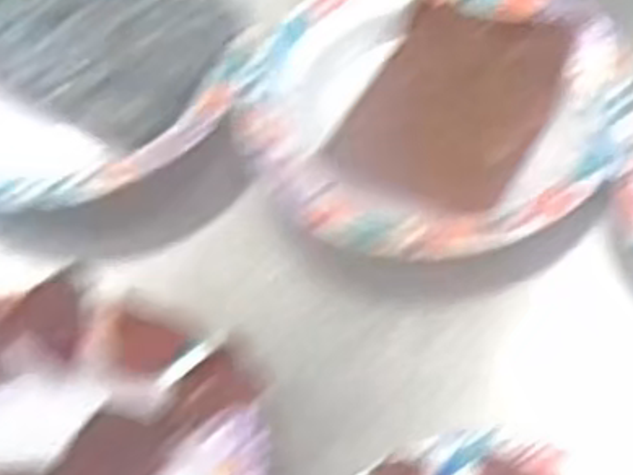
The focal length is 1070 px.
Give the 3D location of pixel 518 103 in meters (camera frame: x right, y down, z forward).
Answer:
(0.135, -0.090, 0.713)

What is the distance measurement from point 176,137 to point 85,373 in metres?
0.165

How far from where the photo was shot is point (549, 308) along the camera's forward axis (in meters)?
0.645

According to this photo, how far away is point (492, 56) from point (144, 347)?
0.988ft

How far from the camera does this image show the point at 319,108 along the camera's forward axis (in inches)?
28.35

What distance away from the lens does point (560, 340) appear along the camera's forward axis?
633 millimetres

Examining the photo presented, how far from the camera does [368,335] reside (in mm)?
643

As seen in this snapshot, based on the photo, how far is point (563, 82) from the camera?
0.710 metres

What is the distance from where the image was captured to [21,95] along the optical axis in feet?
2.600

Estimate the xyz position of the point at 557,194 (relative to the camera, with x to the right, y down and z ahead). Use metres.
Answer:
(0.148, -0.027, 0.651)

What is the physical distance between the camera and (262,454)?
582 mm

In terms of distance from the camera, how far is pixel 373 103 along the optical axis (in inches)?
28.50

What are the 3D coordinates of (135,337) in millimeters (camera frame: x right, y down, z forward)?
(-99, 57, 631)

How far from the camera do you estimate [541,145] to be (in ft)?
2.292
